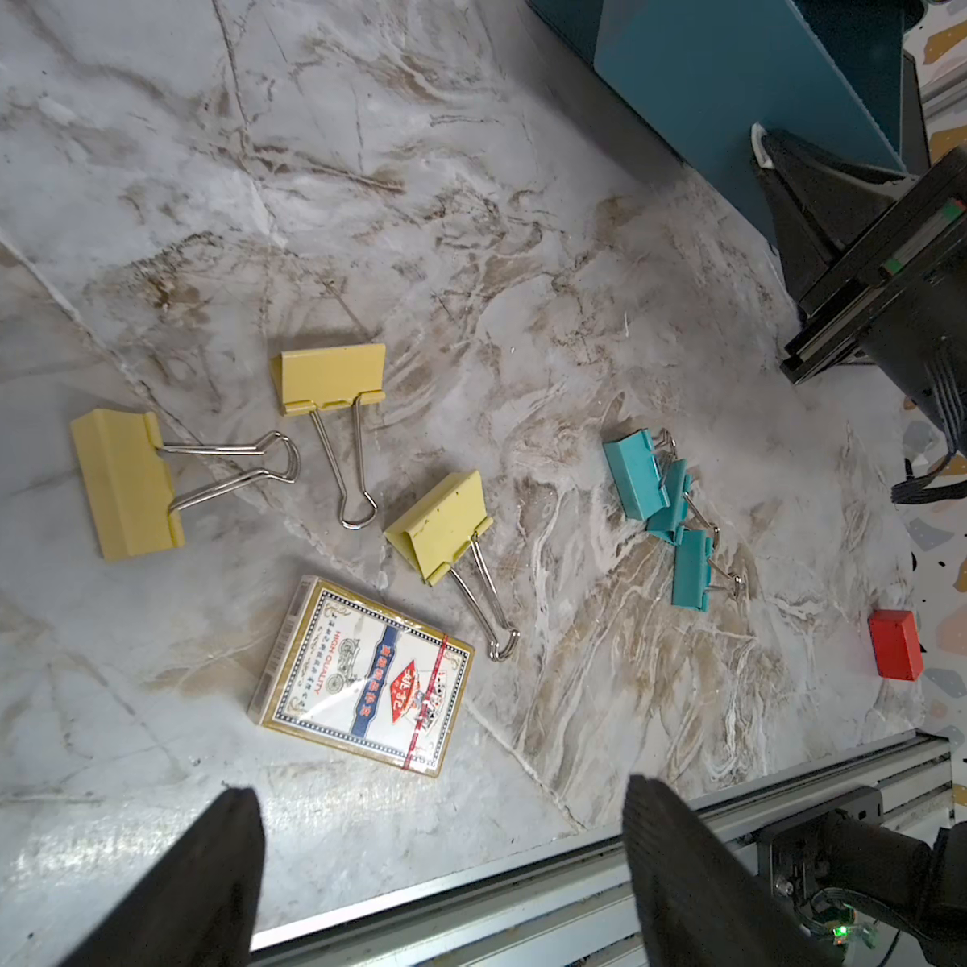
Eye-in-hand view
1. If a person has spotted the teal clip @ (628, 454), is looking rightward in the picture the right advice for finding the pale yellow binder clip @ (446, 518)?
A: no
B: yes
A
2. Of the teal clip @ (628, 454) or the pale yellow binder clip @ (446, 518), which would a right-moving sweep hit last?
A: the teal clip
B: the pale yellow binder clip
A
